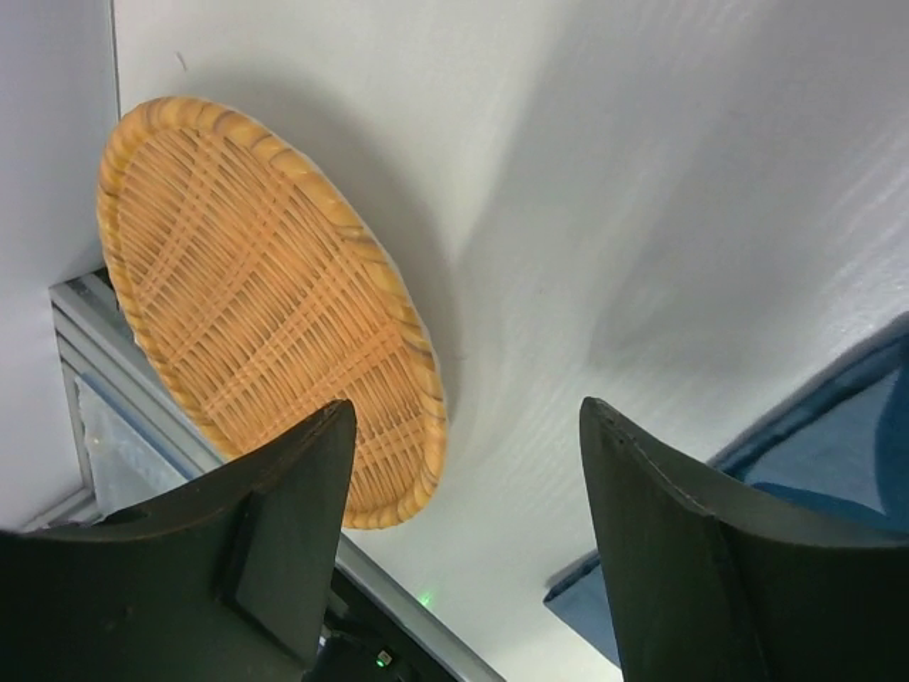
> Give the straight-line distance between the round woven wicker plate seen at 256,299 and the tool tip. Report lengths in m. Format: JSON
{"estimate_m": 0.111}
